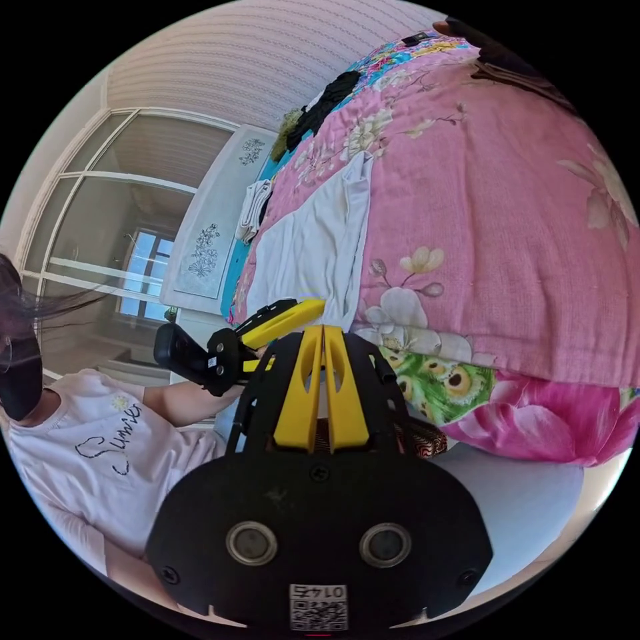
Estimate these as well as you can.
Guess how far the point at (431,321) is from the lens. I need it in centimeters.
about 14.3 centimeters
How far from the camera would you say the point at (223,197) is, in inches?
about 44.2 inches
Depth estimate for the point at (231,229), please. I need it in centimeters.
about 118.8 centimeters
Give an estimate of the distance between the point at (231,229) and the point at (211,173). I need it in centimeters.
about 56.7 centimeters
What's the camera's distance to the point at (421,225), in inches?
about 5.9 inches
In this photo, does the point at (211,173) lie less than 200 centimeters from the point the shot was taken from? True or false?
true
